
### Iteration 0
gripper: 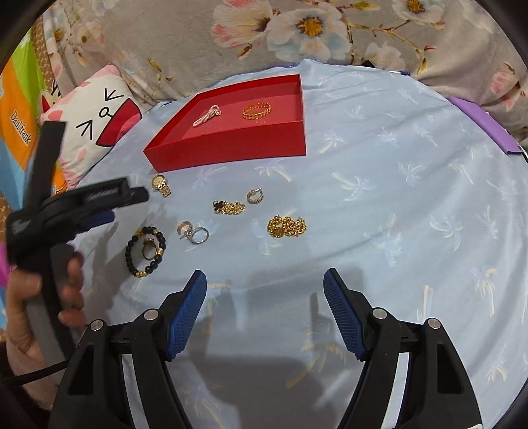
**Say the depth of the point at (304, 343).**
about 12.2 cm

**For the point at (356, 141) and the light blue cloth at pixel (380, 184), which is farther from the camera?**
the point at (356, 141)

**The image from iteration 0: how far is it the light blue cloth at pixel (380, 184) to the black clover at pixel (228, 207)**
about 16.5 cm

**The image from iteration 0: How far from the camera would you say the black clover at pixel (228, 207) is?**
about 21.5 cm


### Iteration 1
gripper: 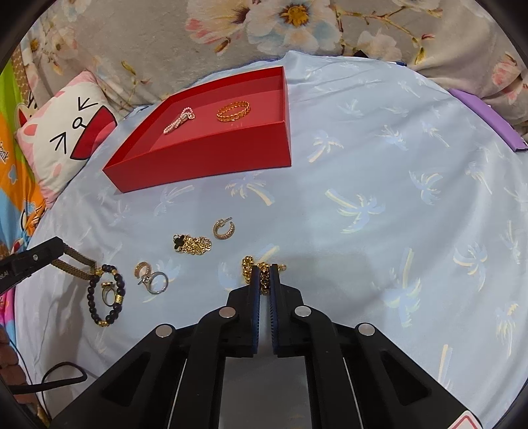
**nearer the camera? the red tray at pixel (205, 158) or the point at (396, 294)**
the point at (396, 294)

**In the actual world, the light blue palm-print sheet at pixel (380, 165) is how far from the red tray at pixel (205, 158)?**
about 17.1 cm

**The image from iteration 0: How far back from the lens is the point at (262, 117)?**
about 33.3 cm

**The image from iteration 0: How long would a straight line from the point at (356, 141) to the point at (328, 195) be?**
about 11.4 cm

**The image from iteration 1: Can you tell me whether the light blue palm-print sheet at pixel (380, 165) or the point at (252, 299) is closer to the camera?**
the point at (252, 299)

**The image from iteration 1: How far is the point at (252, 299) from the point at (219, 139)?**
about 14.0 cm

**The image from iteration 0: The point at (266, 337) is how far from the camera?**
about 13.0 cm

